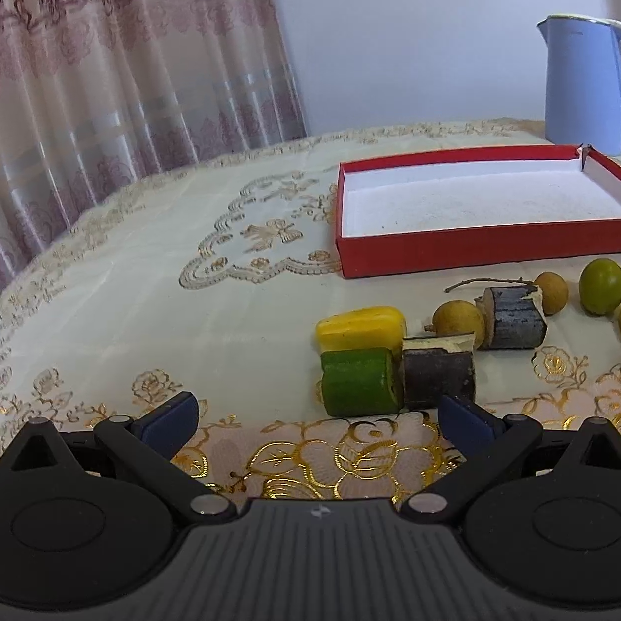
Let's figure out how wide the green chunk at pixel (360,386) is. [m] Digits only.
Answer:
0.034
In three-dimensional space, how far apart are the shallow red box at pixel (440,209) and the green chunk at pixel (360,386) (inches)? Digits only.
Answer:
9.3
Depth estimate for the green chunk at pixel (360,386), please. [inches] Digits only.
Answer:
6.4
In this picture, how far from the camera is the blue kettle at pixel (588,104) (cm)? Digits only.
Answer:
39.3
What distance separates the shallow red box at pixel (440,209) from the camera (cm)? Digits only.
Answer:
33.5
